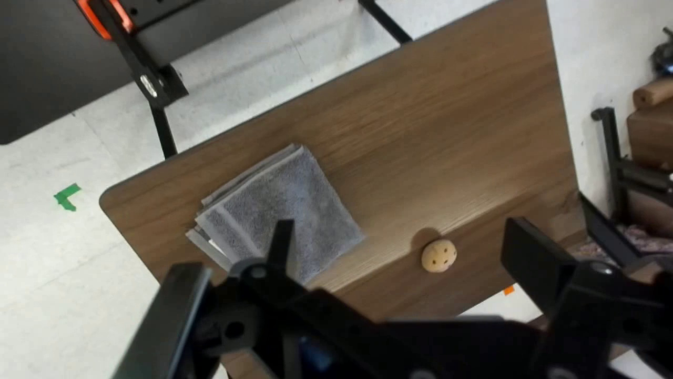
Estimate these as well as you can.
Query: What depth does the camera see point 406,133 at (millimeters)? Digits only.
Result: 527
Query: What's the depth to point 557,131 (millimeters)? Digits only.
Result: 587
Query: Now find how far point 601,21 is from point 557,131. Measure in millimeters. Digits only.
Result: 1088
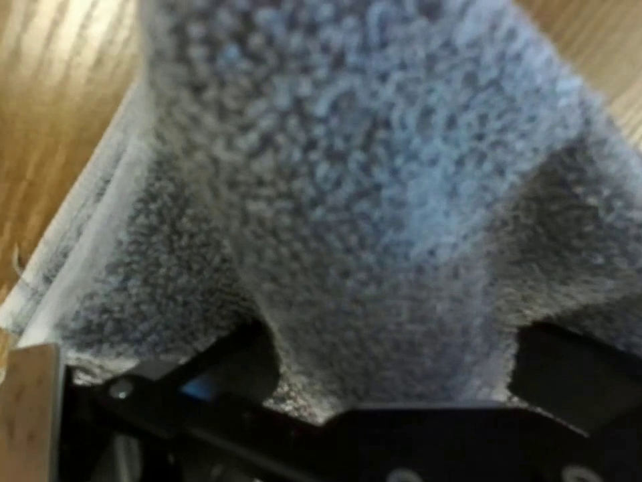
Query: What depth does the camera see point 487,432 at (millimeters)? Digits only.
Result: 93
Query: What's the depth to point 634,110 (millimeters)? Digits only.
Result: 116
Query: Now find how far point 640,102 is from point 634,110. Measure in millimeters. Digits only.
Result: 2
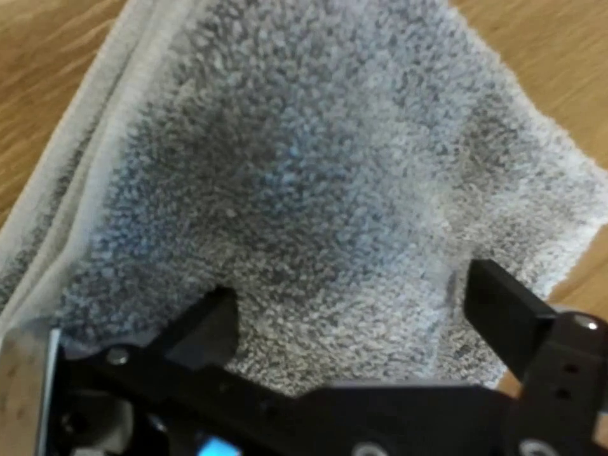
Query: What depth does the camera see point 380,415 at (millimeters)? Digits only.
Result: 89
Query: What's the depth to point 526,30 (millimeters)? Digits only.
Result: 167
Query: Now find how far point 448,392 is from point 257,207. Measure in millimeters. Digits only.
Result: 70
